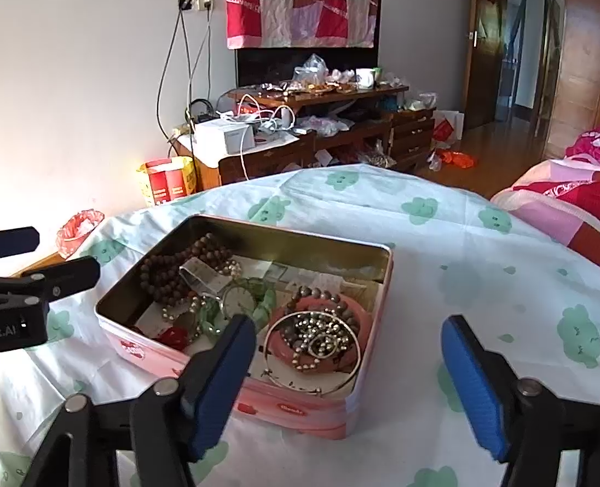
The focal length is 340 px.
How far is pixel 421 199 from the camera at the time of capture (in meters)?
0.413

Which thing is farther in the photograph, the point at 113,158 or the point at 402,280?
the point at 113,158

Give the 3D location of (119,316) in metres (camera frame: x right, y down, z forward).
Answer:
(-0.151, 0.060, 0.245)

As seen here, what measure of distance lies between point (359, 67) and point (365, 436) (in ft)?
6.259

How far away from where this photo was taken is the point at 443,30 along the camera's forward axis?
7.042 feet

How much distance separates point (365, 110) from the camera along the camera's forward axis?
1687 mm

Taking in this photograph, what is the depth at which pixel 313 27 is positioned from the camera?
1.399 m

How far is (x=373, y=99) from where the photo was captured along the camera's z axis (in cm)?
167.1

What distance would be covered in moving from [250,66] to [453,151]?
1619 mm

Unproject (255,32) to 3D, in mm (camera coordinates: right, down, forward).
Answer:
(-220, -909, 1242)

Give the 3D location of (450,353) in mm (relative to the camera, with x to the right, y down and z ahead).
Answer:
(47, 36, 95)

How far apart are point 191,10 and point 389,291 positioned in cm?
150.8

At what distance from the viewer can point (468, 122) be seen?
287.6 cm

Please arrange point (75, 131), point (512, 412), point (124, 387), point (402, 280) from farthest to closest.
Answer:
point (75, 131)
point (402, 280)
point (124, 387)
point (512, 412)

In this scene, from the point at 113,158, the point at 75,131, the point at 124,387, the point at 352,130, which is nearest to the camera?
the point at 124,387

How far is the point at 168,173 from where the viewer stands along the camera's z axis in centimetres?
128.3

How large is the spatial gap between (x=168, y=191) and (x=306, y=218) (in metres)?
1.084

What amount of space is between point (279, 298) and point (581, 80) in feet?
9.912

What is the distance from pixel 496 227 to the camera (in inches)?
13.65

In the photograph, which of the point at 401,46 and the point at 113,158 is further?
the point at 401,46

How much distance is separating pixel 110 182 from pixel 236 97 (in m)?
0.704

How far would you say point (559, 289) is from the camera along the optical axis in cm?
25.1

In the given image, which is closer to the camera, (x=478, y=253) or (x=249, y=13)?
(x=478, y=253)
